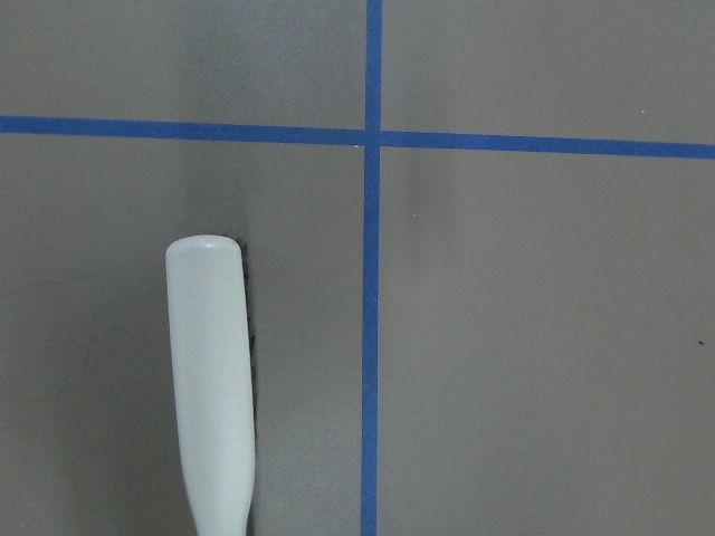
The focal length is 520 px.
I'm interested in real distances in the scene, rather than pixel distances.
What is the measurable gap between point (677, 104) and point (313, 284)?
0.278 m

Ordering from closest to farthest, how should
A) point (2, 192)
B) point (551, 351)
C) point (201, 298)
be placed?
point (201, 298) < point (2, 192) < point (551, 351)

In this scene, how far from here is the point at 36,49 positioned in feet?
0.991

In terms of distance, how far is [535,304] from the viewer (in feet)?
1.121

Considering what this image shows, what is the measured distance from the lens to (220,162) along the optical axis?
0.316 m

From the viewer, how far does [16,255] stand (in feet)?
0.988

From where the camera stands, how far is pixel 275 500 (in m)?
0.320

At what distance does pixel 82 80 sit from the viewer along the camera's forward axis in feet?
1.002

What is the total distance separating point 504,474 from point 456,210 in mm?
176

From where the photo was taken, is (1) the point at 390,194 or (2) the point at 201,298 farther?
(1) the point at 390,194

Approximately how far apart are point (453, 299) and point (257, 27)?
8.27 inches

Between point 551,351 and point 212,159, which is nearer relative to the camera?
point 212,159

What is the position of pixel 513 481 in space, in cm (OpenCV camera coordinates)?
(10.2, 14.2, 34.0)

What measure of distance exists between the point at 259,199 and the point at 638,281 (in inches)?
10.18

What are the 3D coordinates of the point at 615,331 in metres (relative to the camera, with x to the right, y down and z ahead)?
(0.173, 0.044, 0.349)

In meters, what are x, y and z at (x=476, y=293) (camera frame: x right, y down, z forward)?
(0.077, 0.017, 0.337)

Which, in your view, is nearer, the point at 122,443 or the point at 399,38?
the point at 122,443

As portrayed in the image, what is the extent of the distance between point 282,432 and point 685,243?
30.0 centimetres

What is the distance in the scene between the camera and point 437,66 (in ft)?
1.092

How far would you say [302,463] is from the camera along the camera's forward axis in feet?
1.058

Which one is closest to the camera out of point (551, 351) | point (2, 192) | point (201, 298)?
point (201, 298)

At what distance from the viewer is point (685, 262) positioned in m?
0.356

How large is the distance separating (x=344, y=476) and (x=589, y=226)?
0.752 feet
